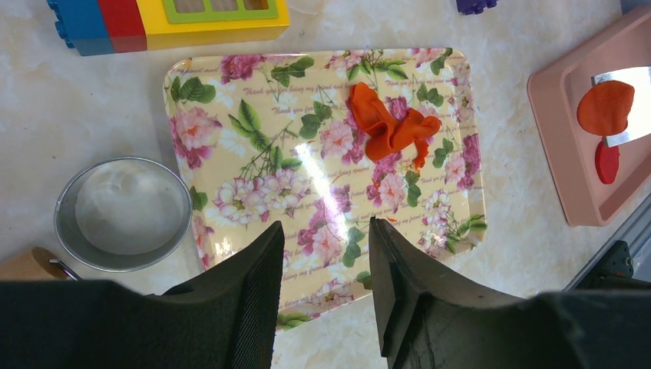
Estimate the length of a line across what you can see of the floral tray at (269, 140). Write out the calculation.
Real size ~ 21.4 cm
Opposite edges: (313, 52), (343, 303)
Size in the image = sqrt((343 - 313)**2 + (303 - 52)**2) = 253 px
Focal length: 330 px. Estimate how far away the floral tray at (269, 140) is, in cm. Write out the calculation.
Depth = focal length * real size / size in the image = 330 * 21.4 / 253 = 27.9 cm
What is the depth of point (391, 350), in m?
0.108
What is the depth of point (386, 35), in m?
0.317
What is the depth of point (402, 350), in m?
0.092
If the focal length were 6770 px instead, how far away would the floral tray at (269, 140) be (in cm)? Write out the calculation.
Depth = focal length * real size / size in the image = 6770 * 21.4 / 253 = 572.6 cm
